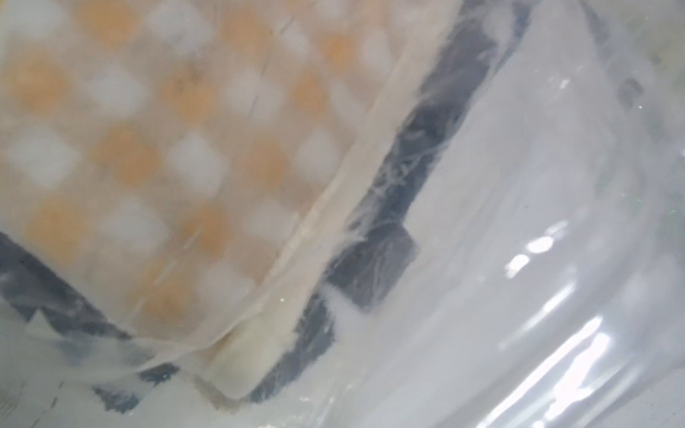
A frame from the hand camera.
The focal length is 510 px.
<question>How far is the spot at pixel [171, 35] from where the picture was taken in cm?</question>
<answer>12.8</answer>
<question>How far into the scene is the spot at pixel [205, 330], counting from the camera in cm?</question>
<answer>12.5</answer>
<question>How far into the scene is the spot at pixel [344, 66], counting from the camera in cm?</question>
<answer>15.2</answer>
